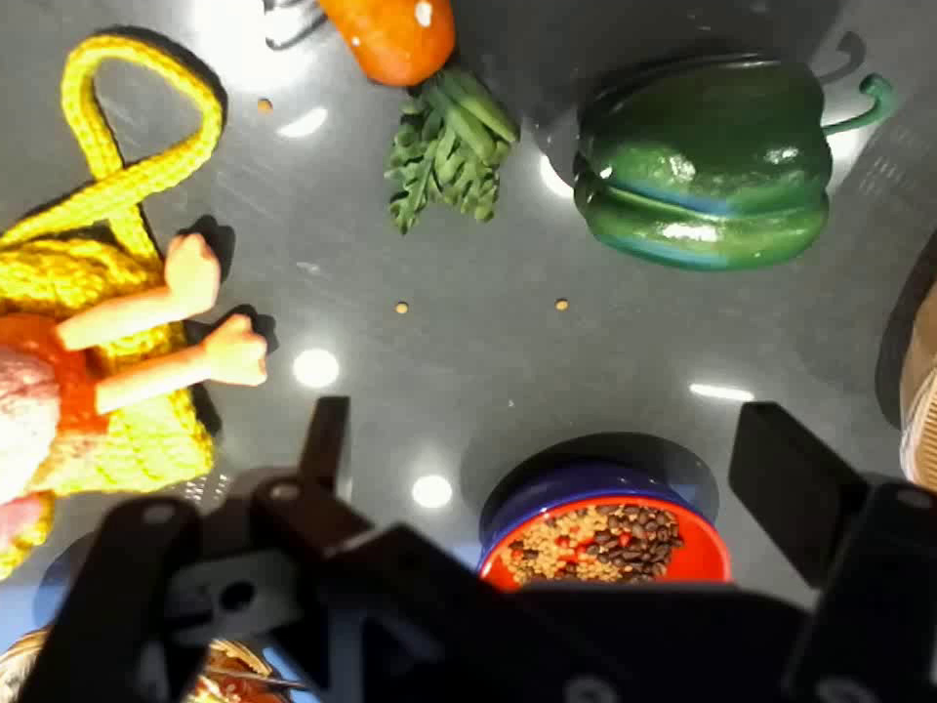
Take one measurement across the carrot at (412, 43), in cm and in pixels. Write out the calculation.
Actual size: about 3.8 cm
Endpoints: (346, 43), (454, 43)
Apparent size = 454 - 346 = 108 px
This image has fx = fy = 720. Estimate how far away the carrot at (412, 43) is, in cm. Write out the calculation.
Depth = focal length * actual size / apparent size = 720 * 3.8 / 108 = 25.3 cm
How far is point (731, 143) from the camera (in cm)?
23.5
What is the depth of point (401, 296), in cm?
34.5
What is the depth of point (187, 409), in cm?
34.9
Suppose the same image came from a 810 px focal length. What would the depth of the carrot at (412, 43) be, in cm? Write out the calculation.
Depth = focal length * actual size / apparent size = 810 * 3.8 / 108 = 28.5 cm
